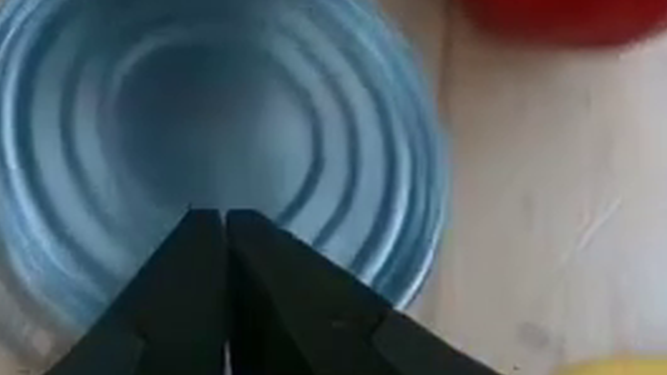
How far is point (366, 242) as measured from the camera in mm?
141

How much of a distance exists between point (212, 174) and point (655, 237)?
115 mm

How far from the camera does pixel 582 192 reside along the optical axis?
202 millimetres

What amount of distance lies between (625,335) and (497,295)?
0.030 m

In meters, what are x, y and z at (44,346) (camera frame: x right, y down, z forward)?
(-0.047, 0.026, 0.130)

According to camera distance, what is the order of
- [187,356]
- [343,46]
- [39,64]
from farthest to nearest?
[343,46] > [39,64] > [187,356]

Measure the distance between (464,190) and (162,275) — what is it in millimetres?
115

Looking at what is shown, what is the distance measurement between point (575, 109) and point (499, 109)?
0.021 meters

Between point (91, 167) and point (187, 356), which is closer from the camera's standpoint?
point (187, 356)

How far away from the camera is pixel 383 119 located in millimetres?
149

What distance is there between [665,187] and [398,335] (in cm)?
15.5

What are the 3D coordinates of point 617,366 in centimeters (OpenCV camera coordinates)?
(4.2, 2.7, 14.1)

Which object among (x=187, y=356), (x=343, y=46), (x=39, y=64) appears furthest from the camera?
(x=343, y=46)

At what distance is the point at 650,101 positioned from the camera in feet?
0.723

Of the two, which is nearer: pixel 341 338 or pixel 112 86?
pixel 341 338

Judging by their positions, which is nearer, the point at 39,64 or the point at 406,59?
the point at 39,64

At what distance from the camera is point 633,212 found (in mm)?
205

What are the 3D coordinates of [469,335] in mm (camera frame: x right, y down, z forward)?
(26, 29, 177)

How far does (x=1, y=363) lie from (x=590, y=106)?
0.148 meters

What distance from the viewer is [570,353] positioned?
185 mm

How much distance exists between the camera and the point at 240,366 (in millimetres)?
95

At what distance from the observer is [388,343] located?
0.073 m

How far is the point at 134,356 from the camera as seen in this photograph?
66 millimetres
